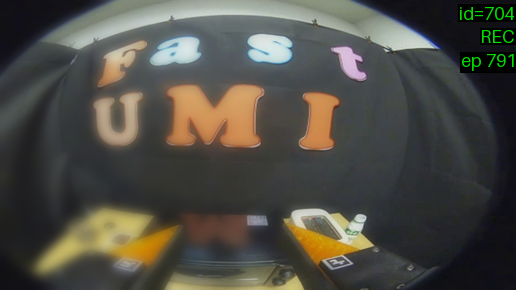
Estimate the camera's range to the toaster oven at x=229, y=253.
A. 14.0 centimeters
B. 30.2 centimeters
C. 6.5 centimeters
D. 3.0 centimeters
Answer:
B. 30.2 centimeters
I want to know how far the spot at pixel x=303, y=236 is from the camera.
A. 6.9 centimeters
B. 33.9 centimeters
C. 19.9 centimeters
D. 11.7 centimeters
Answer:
D. 11.7 centimeters
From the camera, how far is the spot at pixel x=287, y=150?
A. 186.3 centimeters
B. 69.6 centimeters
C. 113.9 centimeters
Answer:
B. 69.6 centimeters
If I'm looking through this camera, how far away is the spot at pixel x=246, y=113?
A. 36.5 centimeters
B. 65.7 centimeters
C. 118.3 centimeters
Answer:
B. 65.7 centimeters
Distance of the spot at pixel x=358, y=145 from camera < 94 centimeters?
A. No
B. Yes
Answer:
B. Yes
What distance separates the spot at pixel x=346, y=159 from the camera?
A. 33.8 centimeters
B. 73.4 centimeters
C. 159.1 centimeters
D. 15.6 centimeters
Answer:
B. 73.4 centimeters
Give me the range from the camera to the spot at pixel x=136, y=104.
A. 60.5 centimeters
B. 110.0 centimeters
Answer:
A. 60.5 centimeters
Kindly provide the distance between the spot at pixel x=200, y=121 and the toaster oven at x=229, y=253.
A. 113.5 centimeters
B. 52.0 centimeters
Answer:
B. 52.0 centimeters
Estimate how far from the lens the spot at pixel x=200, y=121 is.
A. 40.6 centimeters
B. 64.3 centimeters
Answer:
B. 64.3 centimeters
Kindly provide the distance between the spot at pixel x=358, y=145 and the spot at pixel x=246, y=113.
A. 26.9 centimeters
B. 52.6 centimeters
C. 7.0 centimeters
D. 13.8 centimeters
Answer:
B. 52.6 centimeters
